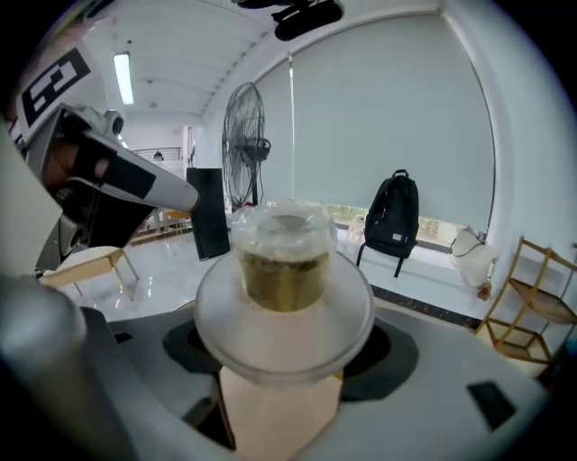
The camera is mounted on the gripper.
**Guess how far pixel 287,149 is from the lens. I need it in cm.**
130.2 cm

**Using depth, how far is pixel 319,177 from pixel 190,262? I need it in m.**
1.609 m

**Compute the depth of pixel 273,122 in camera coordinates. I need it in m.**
1.331 m

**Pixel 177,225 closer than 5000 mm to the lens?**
yes

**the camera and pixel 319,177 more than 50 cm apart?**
yes

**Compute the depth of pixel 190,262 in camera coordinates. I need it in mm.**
1321 mm

